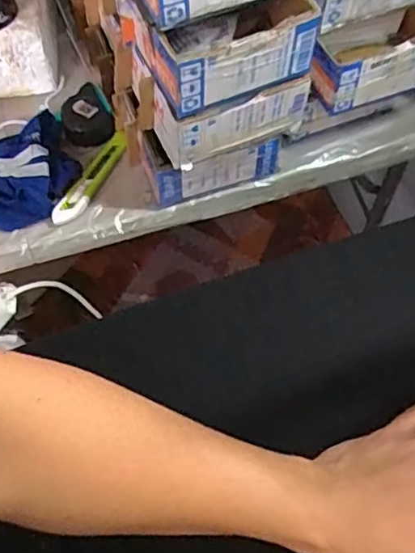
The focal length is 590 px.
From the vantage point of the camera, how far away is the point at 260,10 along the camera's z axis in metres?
0.623

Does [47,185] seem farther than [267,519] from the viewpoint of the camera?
Yes

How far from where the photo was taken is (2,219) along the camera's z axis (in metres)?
0.735

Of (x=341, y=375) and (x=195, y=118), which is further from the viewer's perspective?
(x=195, y=118)

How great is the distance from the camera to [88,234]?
2.402 feet

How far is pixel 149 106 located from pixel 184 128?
3.09 inches

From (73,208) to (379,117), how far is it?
0.437m

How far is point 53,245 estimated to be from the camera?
0.728m

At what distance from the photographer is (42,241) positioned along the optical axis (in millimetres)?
719

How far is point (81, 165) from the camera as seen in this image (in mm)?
748

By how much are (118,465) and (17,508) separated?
0.058 meters

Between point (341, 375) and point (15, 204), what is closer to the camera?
point (341, 375)

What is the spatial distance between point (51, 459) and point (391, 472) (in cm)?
22.9

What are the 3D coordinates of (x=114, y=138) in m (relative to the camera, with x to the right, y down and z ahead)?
(-0.127, -0.188, 0.782)

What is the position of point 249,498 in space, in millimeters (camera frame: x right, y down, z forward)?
(25, 133, 375)

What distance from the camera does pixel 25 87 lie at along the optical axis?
822 mm

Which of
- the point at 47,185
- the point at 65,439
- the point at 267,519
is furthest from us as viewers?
the point at 47,185

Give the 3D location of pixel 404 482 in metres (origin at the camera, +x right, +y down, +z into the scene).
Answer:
(0.127, 0.133, 0.409)

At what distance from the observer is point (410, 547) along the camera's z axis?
0.393m

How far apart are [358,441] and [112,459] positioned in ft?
0.660

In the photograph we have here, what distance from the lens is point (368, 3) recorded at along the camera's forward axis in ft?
2.118

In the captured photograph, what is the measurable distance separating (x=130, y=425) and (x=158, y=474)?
0.031 metres

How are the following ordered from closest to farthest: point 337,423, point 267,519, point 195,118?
point 267,519 < point 337,423 < point 195,118
